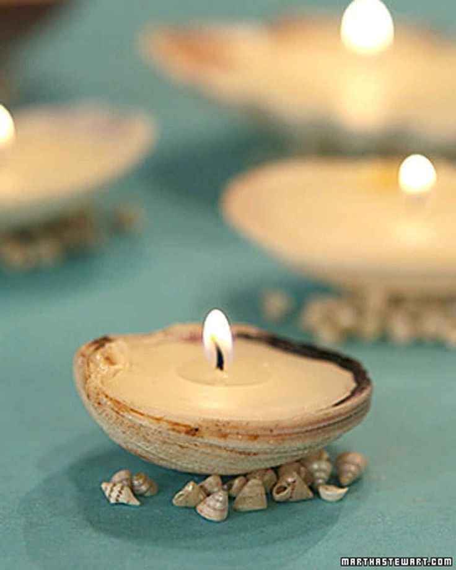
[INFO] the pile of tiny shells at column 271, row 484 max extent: 5.5 centimetres
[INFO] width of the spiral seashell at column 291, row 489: 1.1 centimetres
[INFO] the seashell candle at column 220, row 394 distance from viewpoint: 49.1 centimetres
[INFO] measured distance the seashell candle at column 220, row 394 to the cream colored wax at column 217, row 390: 0.2 centimetres
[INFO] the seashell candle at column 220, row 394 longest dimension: 8.2 centimetres
